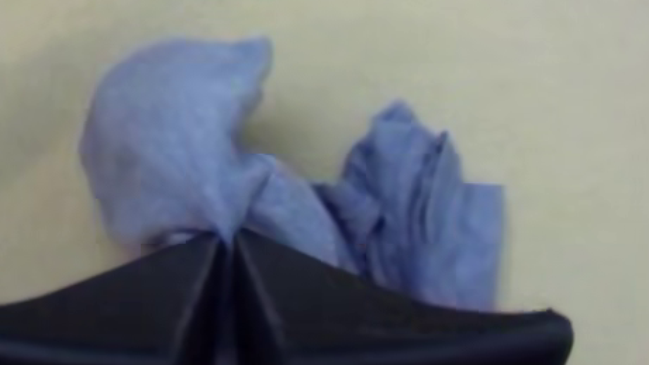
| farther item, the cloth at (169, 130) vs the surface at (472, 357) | cloth at (169, 130) |
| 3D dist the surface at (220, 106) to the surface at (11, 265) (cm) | 21 |
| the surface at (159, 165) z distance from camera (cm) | 12 |
